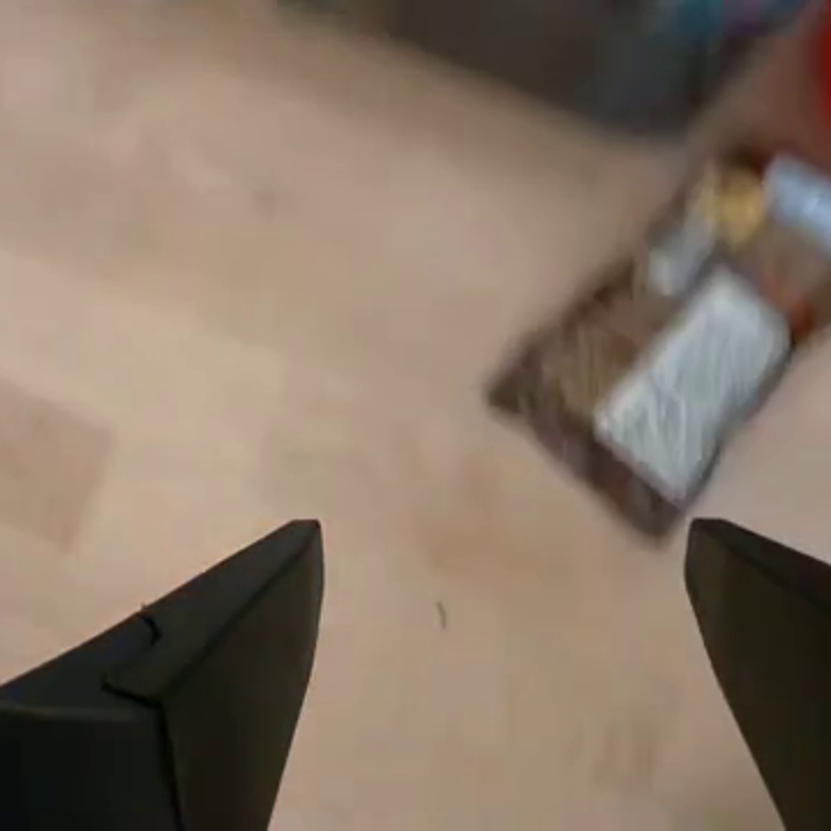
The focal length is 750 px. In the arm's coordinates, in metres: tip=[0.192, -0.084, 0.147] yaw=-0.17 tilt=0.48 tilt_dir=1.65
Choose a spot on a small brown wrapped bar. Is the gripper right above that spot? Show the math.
Small brown wrapped bar: pixel (684, 368)
Going straight down, the gripper lands at: (516, 520)
Gap right in the picture ≈ 0.053 m
Gap up in the picture ≈ 0.050 m
Picture right, in the arm's axes = (cos(yaw), sin(yaw)) = (cos(-0.17), sin(-0.17)) = (0.986, -0.169)
Picture up, in the arm's axes = (-sin(yaw), cos(yaw)) = (0.169, 0.986)
Move = gap right × picture right + gap up × picture up = 0.053 × (0.986, -0.169) + 0.050 × (0.169, 0.986) = (0.061, 0.040) m
Target = tip + move = (0.192, -0.084) + (0.061, 0.040) = (0.253, -0.044) m
Distance to move = √(0.061² + 0.040²) = 0.073 m
Lined up (within 0.02 m)? 0.073 ≥ 0.02, so no
